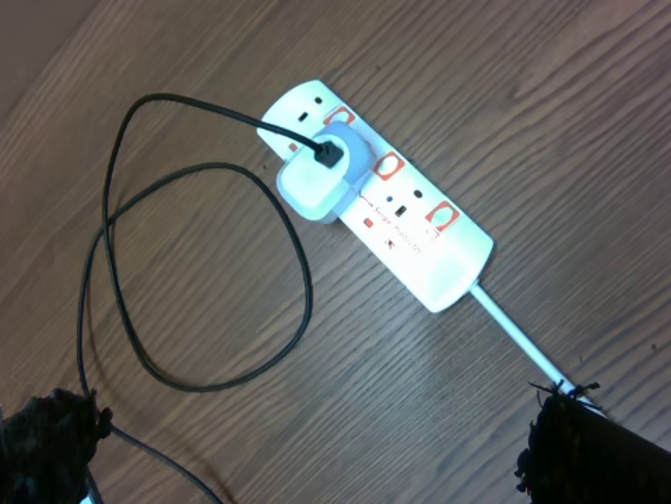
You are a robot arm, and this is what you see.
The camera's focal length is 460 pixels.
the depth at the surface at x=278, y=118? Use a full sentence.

The surface at x=278, y=118 appears at a camera distance of 36.0 centimeters.

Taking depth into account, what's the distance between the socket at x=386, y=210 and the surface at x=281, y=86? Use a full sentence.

In the real scene, the socket at x=386, y=210 and the surface at x=281, y=86 are separated by 15.3 centimeters, point to point.

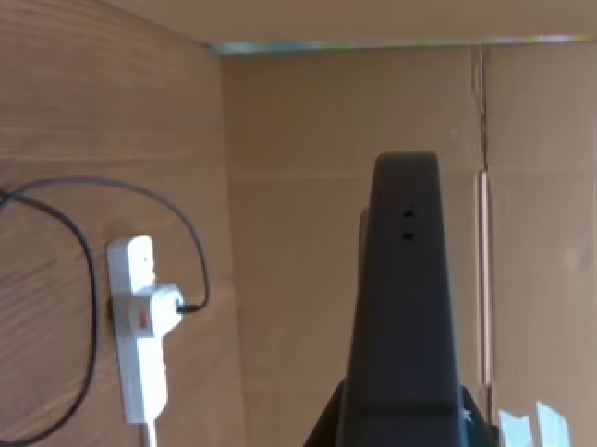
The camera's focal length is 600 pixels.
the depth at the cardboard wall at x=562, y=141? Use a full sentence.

The cardboard wall at x=562, y=141 appears at a camera distance of 93.5 centimeters.

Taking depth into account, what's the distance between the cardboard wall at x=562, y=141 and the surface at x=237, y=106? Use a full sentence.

In the real scene, the cardboard wall at x=562, y=141 and the surface at x=237, y=106 are separated by 55.2 centimeters, point to point.

